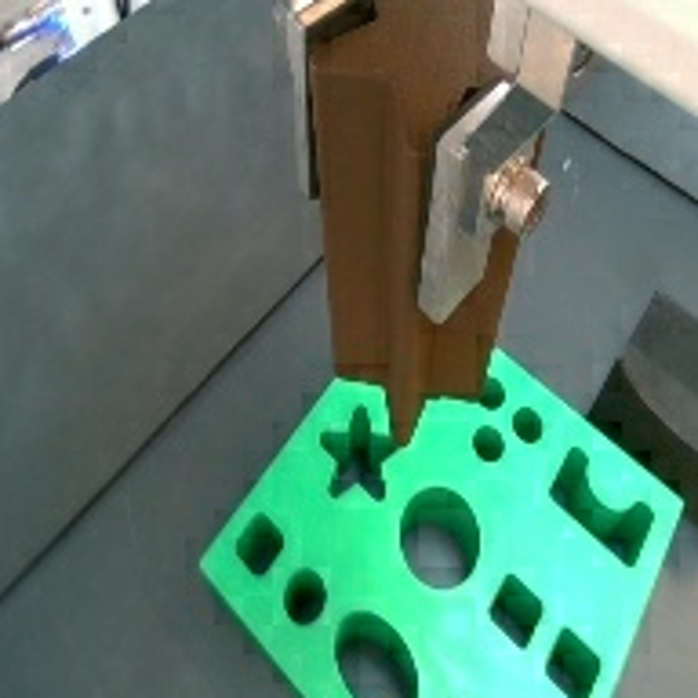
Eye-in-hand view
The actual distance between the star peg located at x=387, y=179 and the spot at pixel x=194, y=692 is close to 33.2 cm.
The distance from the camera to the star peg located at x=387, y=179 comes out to 13.8 cm.
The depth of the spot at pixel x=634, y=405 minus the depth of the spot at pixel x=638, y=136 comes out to -19.1 cm.
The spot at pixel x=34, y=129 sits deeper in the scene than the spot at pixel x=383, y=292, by 22.2 cm.
